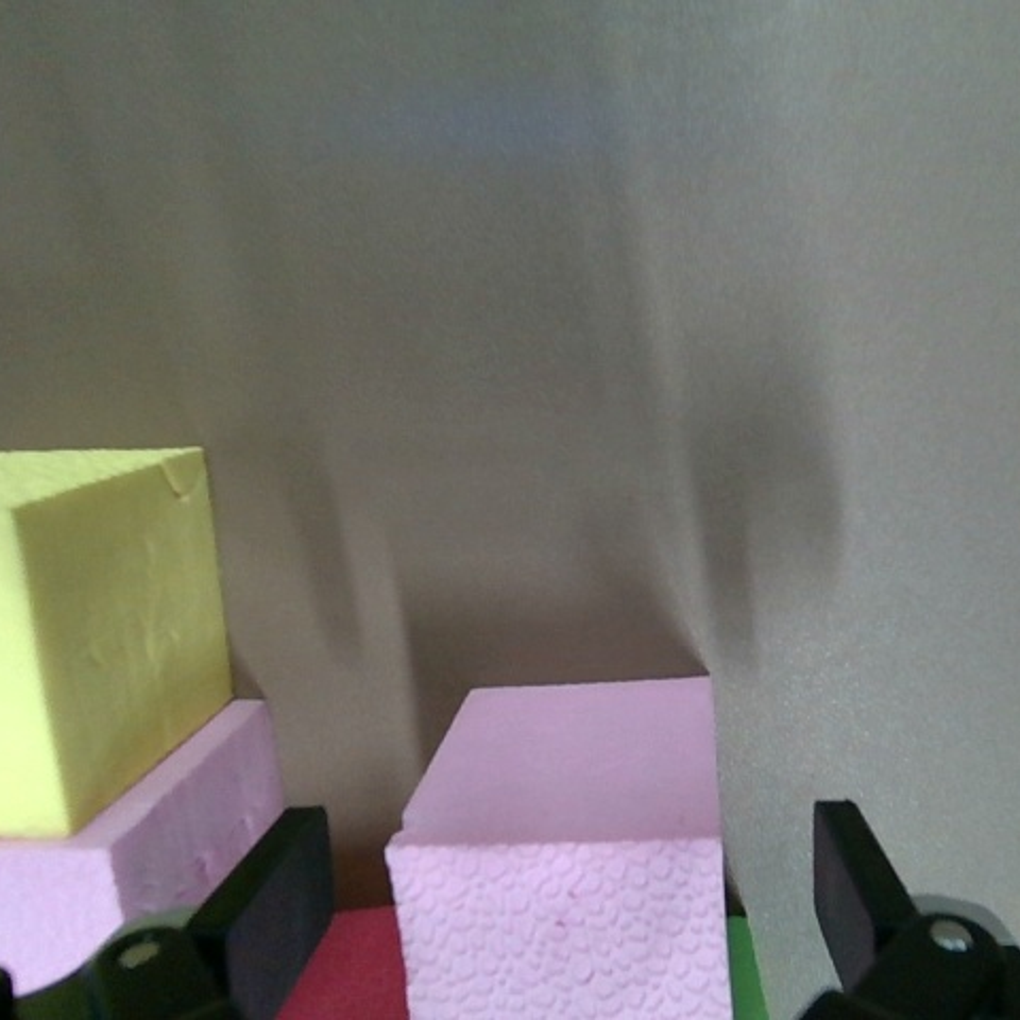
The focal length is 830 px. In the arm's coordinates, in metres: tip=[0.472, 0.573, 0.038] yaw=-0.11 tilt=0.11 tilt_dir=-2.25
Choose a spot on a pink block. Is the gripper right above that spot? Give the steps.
Pink block: at (553, 859)
Spot straight below the gripper: (573, 812)
Gap right in the image ≈ -0.001 m
Gap up in the image ≈ 0.008 m, after correcting for the viewing angle (in raw pixels, the point is below the landing spot)
Image right, in the arm's axes = (cos(yaw), sin(yaw)) = (cos(-0.11), sin(-0.11)) = (0.994, -0.110)
Image up, in the arm's axes = (-sin(yaw), cos(yaw)) = (0.110, 0.994)
Move = gap right × image right + gap up × image up = -0.001 × (0.994, -0.110) + 0.008 × (0.110, 0.994) = (0.000, 0.008) m
Target = tip + move = (0.472, 0.573) + (0.000, 0.008) = (0.472, 0.581) m
Distance to move = √(0.000² + 0.008²) = 0.008 m
Lined up (within 0.02 m)? 0.008 < 0.02, so yes
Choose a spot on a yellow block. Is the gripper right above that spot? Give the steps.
Yellow block: at (86, 664)
Spot straight below the gripper: (573, 812)
Gap right in the image ≈ -0.091 m
Gap up in the image ≈ 0.034 m
Image right, in the arm's axes = (cos(yaw), sin(yaw)) = (cos(-0.11), sin(-0.11)) = (0.994, -0.110)
Image up, in the arm's axes = (-sin(yaw), cos(yaw)) = (0.110, 0.994)
Move = gap right × image right + gap up × image up = -0.091 × (0.994, -0.110) + 0.034 × (0.110, 0.994) = (-0.087, 0.044) m
Target = tip + move = (0.472, 0.573) + (-0.087, 0.044) = (0.385, 0.617) m
Distance to move = √((-0.087)² + 0.044²) = 0.097 m
Lined up (within 0.02 m)? 0.097 ≥ 0.02, so no
